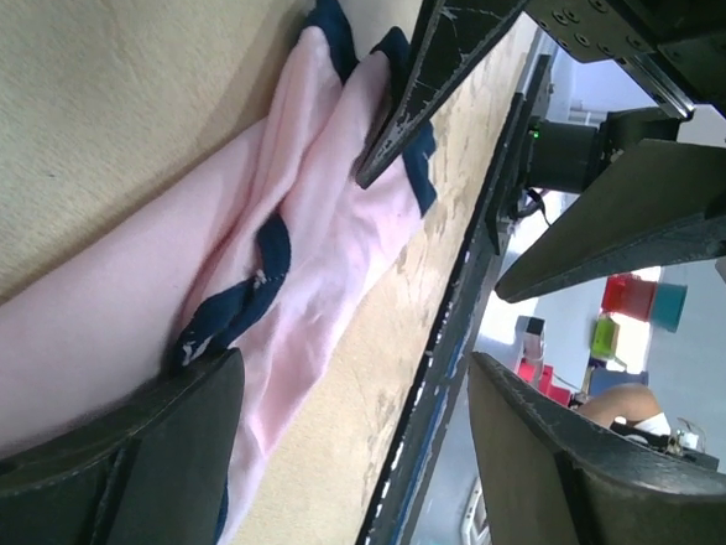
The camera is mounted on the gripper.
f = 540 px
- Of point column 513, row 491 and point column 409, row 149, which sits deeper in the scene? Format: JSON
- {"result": "point column 409, row 149"}
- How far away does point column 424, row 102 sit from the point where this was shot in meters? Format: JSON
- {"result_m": 0.149}
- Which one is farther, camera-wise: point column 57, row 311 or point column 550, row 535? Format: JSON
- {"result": "point column 57, row 311"}
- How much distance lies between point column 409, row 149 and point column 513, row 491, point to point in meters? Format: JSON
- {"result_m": 0.143}
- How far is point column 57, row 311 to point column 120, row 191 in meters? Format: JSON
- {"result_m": 0.028}
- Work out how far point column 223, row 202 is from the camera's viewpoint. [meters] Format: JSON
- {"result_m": 0.139}
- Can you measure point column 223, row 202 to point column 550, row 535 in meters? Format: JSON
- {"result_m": 0.105}
